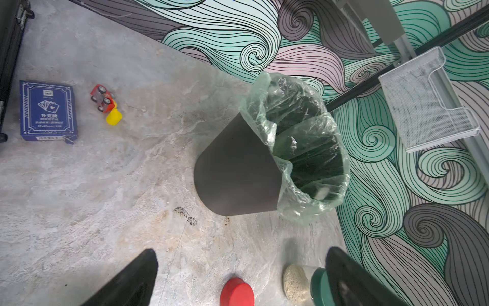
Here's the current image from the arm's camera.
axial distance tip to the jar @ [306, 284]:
0.172 meters.
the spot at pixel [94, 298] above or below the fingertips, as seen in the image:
Below.
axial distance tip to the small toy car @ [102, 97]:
0.274 meters.
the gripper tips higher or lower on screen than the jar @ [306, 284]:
Higher.
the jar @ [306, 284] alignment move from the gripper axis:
0.155 meters to the right and 0.348 meters down.
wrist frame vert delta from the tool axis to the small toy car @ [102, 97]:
0.035 meters up.
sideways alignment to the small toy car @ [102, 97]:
0.262 meters to the left.
